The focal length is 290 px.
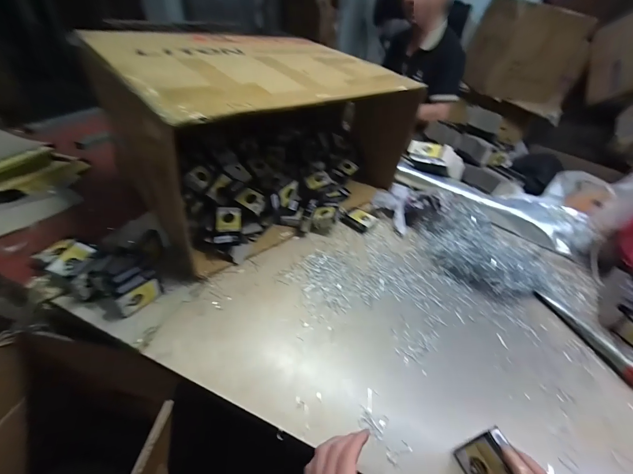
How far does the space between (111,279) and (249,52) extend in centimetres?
53.4

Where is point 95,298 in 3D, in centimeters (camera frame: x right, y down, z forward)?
(-38.0, 10.6, 49.3)

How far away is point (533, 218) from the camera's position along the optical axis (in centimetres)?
75.0

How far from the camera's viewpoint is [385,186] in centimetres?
84.6

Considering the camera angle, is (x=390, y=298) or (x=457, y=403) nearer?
(x=457, y=403)

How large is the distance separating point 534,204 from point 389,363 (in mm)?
643

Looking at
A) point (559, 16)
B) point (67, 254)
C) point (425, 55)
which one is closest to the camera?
point (67, 254)

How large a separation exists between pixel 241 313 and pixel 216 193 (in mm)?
285

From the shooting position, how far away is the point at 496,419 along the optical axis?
426mm

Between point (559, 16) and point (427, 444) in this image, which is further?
point (559, 16)

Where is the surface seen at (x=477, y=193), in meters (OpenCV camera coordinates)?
(0.460, -0.124, 0.824)

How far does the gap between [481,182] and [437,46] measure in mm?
651

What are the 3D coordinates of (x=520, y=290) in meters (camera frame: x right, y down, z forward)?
(0.415, 0.108, 0.585)

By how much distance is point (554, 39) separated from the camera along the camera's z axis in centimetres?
152.6

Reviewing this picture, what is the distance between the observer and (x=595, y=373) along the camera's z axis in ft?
1.60

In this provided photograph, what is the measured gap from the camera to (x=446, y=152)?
849 millimetres

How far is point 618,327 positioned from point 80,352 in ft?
3.42

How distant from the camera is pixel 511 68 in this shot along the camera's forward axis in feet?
5.66

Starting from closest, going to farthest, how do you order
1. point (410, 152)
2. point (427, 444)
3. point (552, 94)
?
1. point (427, 444)
2. point (410, 152)
3. point (552, 94)

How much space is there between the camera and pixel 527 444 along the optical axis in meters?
0.40

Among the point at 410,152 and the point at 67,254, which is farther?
the point at 410,152

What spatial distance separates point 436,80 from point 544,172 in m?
0.56

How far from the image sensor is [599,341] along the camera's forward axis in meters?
0.52
